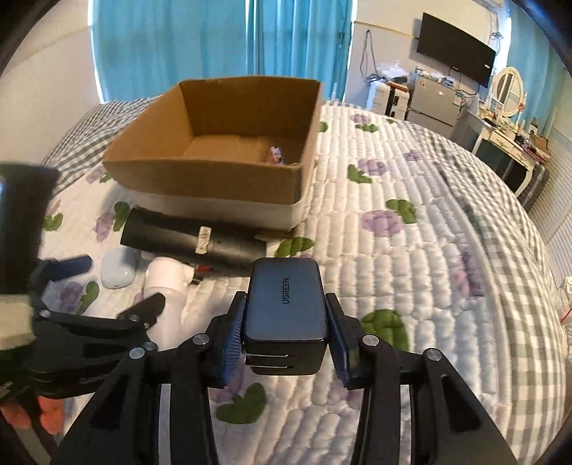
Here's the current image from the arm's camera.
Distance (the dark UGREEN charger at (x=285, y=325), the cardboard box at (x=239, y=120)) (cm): 31
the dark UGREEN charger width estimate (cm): 4
